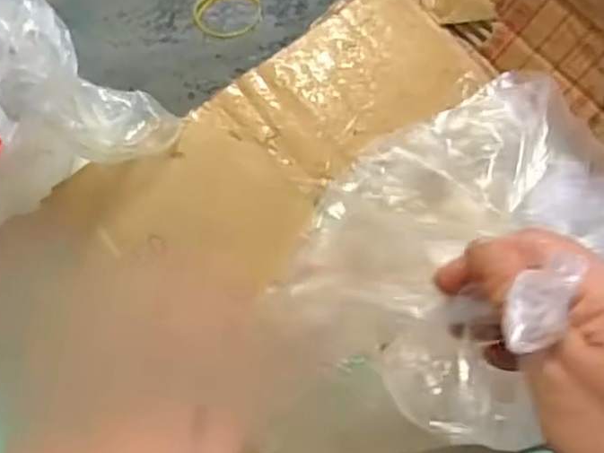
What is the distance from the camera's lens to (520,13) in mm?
458

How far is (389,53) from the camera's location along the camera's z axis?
473 mm

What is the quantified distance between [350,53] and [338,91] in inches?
1.11

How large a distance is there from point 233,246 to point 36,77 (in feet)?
0.53

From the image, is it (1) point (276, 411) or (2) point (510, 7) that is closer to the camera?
(1) point (276, 411)

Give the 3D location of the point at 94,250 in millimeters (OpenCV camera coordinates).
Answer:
(-126, 15, 421)

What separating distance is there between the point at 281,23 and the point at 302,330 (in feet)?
0.69

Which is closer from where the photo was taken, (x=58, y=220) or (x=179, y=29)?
(x=58, y=220)

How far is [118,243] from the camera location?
423 mm

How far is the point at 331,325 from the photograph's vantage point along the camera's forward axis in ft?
1.36

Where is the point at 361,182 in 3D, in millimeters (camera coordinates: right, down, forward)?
(35, -27, 444)

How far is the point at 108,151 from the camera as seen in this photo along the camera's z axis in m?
0.42

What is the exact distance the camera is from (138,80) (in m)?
0.47

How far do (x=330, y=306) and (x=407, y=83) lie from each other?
156 millimetres

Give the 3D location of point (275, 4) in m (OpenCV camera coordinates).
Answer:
(-0.019, -0.151, 0.489)

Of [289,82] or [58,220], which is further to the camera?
[289,82]

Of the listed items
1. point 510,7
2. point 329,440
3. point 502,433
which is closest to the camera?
point 502,433

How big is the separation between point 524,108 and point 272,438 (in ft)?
0.79

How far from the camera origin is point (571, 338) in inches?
10.44

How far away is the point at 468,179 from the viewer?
43.0 cm

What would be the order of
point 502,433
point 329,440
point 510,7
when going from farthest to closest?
point 510,7, point 329,440, point 502,433

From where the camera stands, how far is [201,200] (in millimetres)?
438

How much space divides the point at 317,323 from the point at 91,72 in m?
0.23
